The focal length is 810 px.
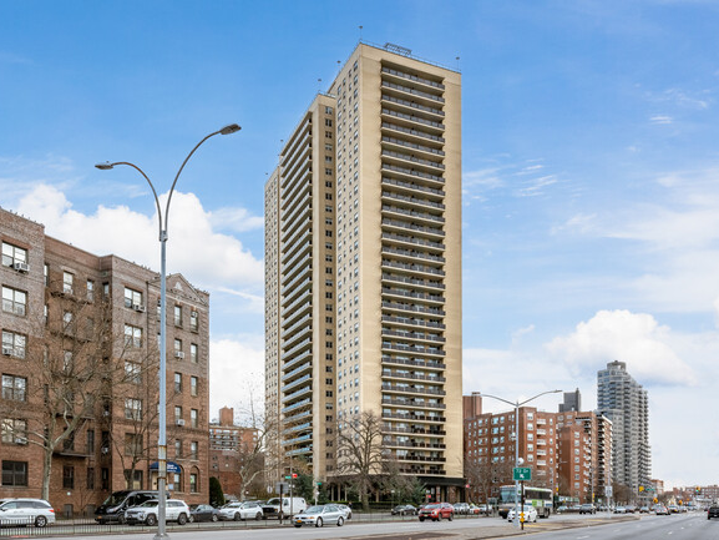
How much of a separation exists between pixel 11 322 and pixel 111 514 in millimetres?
15786

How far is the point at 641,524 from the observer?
7209 cm

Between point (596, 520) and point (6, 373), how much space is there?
53815 mm

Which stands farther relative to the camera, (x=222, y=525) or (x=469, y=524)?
(x=469, y=524)

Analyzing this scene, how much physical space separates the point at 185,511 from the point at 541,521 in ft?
113

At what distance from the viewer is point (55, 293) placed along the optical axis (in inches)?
2546

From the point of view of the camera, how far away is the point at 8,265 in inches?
2341

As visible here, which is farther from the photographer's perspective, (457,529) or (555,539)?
(457,529)

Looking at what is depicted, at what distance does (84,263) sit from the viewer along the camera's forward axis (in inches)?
2735

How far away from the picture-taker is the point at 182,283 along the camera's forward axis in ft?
260

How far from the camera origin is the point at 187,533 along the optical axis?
4389 centimetres

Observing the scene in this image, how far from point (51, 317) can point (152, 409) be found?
1357 centimetres

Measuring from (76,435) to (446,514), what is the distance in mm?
34895

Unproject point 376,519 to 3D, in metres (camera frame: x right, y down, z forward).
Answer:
(1.60, 22.85, 74.05)

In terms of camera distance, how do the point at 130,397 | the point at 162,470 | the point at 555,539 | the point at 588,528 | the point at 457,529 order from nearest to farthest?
the point at 162,470 → the point at 555,539 → the point at 457,529 → the point at 588,528 → the point at 130,397

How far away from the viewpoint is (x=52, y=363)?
57632 millimetres

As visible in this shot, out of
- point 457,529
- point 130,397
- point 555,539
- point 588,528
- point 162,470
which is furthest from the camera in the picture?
point 130,397

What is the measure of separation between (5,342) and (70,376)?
6720 millimetres

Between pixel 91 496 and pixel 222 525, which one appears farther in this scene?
pixel 91 496

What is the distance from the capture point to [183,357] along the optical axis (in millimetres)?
77764

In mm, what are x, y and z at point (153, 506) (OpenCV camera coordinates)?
(-13951, 16068, 54978)

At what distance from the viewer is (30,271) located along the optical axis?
61.3 metres

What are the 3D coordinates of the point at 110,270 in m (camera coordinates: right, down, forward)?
(-21.75, 0.00, 70.76)
